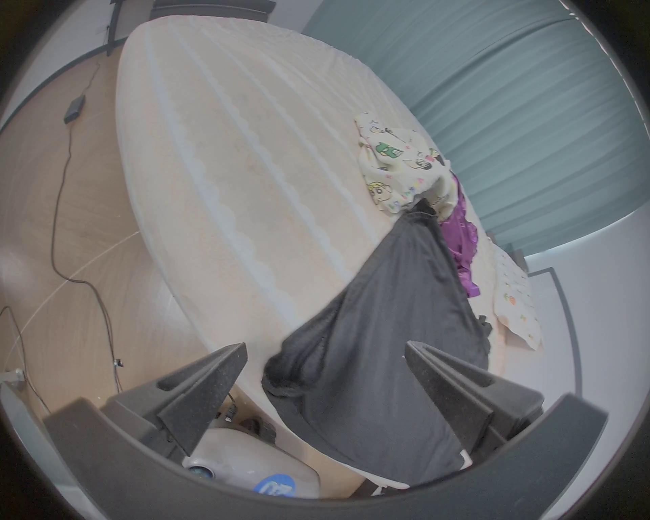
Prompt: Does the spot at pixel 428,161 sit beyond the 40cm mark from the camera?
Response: No.

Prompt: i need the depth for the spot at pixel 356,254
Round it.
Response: Looks like 21cm.

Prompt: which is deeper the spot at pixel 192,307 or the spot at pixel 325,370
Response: Probably the spot at pixel 325,370.

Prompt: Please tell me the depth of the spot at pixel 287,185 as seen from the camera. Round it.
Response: About 18cm.

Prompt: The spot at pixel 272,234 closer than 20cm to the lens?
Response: Yes.

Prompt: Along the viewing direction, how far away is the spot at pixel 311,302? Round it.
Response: Approximately 16cm.

